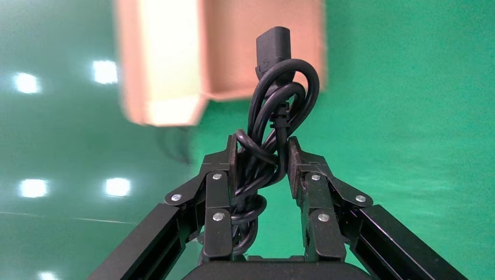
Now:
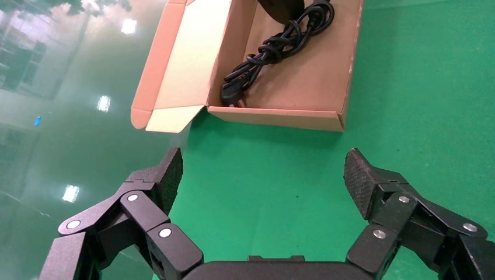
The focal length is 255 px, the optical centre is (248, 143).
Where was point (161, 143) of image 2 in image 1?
[167, 133]
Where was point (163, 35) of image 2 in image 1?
[131, 26]
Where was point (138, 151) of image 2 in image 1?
[146, 144]
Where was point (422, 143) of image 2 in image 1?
[384, 94]
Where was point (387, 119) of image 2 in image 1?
[357, 79]
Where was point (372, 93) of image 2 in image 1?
[342, 59]
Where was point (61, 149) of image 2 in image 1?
[60, 158]
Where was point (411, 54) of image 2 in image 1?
[368, 21]
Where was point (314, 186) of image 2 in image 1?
[310, 142]
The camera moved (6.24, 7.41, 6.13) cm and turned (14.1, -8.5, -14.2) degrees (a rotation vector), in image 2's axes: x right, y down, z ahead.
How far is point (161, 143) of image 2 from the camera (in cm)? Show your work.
Match in image 1: (167, 133)
Lens distortion: small
Without the rotation = (167, 133) rotated by (-14.1, 8.5, 14.2) degrees = (203, 180)
Disparity in x = 203 − 161 = 42 px
Pixels from centre = 203 − 248 = -45 px
Depth = (focal length × move right − pixels from centre × move ahead) / disparity = (255 × 6.24 − (-45) × 6.13) / 42 = (1591.2 − (-275.85)) / 42 = 1867.05 / 42 = 44.5 cm
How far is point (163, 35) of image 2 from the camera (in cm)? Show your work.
Match in image 1: (131, 26)
Lens distortion: small
Without the rotation = (131, 26) rotated by (-14.1, 8.5, 14.2) degrees = (202, 81)
Disparity in y = 81 − 35 = 46 px
Pixels from centre = 81 − 143 = -62 px
Depth = (focal length × move down − pixels from centre × move ahead) / disparity = (255 × 7.41 − (-62) × 6.13) / 46 = (1889.55 − (-380.06)) / 46 = 2269.61 / 46 = 49.3 cm
